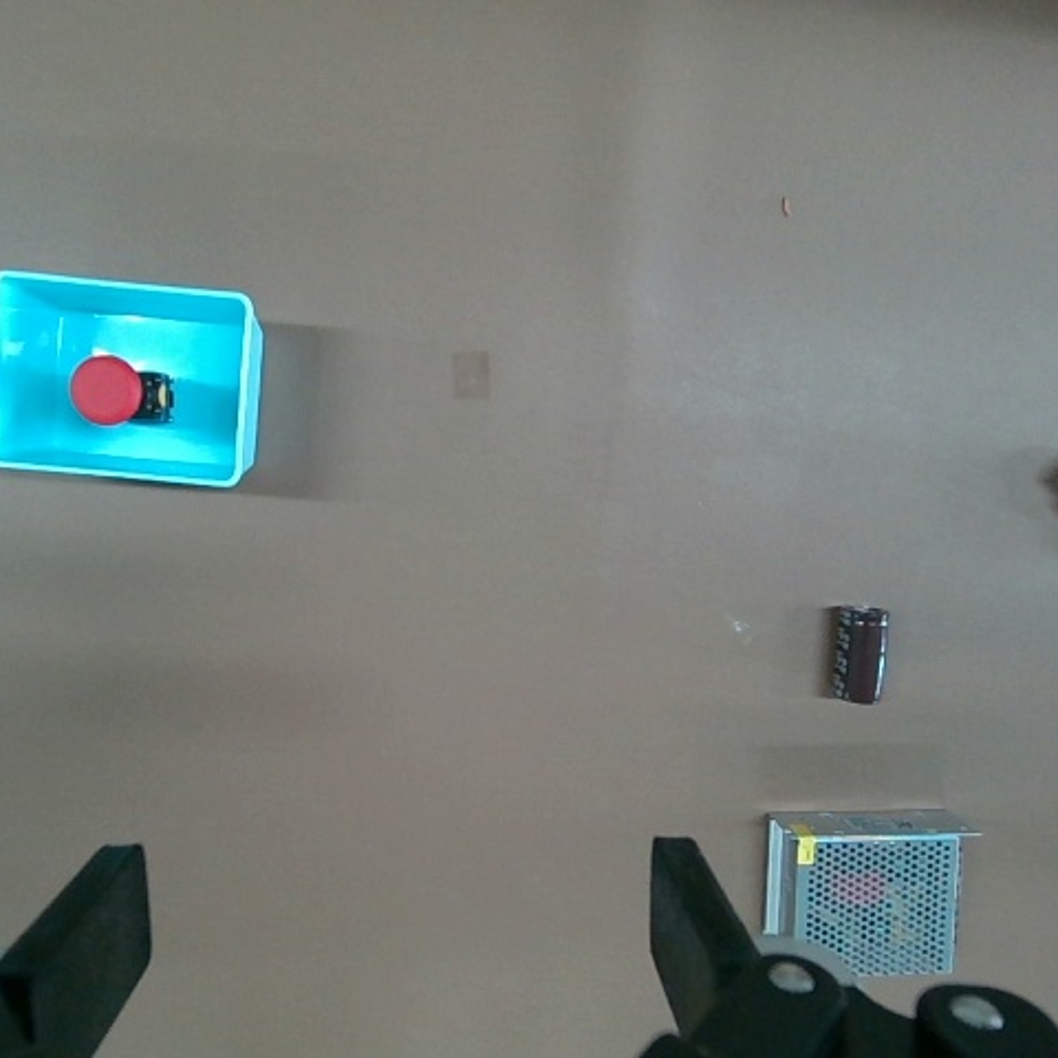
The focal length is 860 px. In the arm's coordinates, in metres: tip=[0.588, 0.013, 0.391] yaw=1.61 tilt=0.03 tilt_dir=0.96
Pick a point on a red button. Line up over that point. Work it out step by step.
Red button: pixel (106, 386)
Going straight down, the gripper lands at: (428, 568)
Offset right in the picture ≈ -0.173 m
Offset up in the picture ≈ 0.116 m
Picture right, in the arm's axes = (cos(yaw), sin(yaw)) = (cos(1.61), sin(1.61)) = (-0.039, 0.999)
Picture up, in the arm's axes = (-sin(yaw), cos(yaw)) = (-0.999, -0.039)
Move = offset right * picture right + offset up * picture up = -0.173 * (-0.039, 0.999) + 0.116 * (-0.999, -0.039) = (-0.109, -0.177) m
Goal = tip + move = (0.588, 0.013) + (-0.109, -0.177) = (0.479, -0.164) m
Length of the move = sqrt((-0.109)^2 + (-0.177)^2) = 0.208 m
Lined up to begin with (within 0.02 m)? 0.208 >= 0.02, so no
